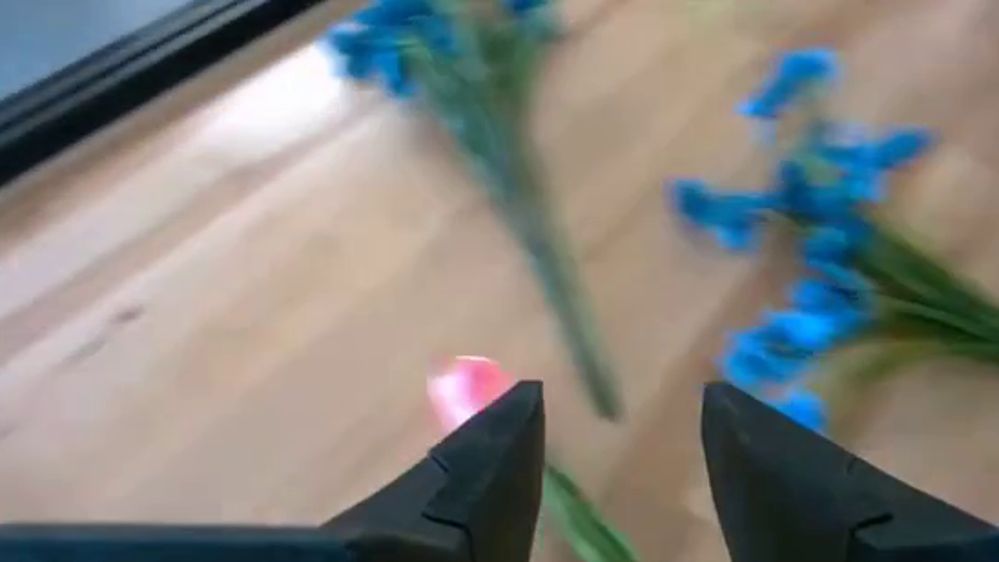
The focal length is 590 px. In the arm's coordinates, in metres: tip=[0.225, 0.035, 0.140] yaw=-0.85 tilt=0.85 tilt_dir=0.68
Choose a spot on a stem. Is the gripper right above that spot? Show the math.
Stem: at (600, 542)
Going straight down, the gripper lands at: (584, 535)
Error right in the image ≈ 0.007 m
Error up in the image ≈ -0.003 m
Image right, in the arm's axes = (cos(yaw), sin(yaw)) = (cos(-0.85), sin(-0.85)) = (0.660, -0.751)
Image up, in the arm's axes = (-sin(yaw), cos(yaw)) = (0.751, 0.660)
Move = error right × image right + error up × image up = 0.007 × (0.660, -0.751) + (-0.003) × (0.751, 0.660) = (0.002, -0.007) m
Goal = tip + move = (0.225, 0.035) + (0.002, -0.007) = (0.227, 0.028) m
Distance to move = √(0.002² + (-0.007)²) = 0.007 m
Lined up (within 0.02 m)? 0.007 < 0.02, so yes
